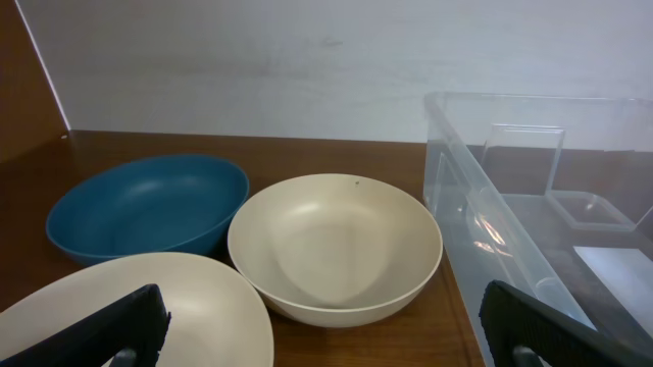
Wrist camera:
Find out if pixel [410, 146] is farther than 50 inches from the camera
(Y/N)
N
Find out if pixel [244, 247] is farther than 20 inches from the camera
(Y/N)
N
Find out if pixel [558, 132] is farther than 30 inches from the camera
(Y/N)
N
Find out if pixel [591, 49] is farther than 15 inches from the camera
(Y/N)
Y
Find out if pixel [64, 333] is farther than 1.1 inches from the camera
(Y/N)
Y
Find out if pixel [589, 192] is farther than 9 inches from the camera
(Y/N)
Y
